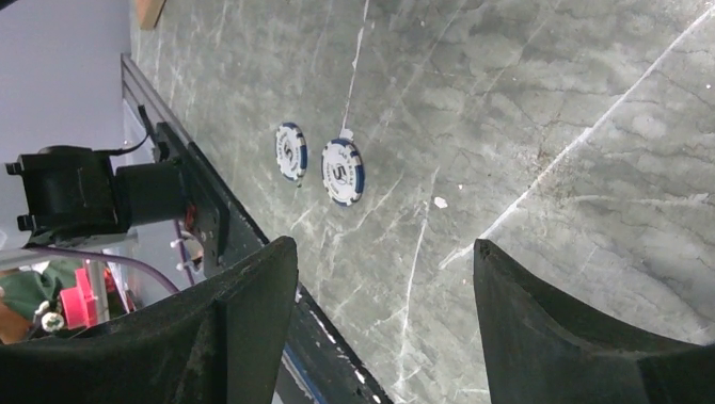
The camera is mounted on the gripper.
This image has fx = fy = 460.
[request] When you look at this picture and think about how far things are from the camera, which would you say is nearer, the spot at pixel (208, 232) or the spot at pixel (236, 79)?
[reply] the spot at pixel (236, 79)
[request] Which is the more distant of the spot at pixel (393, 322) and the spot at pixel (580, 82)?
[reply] the spot at pixel (393, 322)
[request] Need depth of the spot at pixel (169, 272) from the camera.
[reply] roughly 0.638 meters
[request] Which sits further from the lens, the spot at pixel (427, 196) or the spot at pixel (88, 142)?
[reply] the spot at pixel (88, 142)
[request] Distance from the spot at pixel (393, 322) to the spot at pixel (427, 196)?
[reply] roughly 0.082 meters
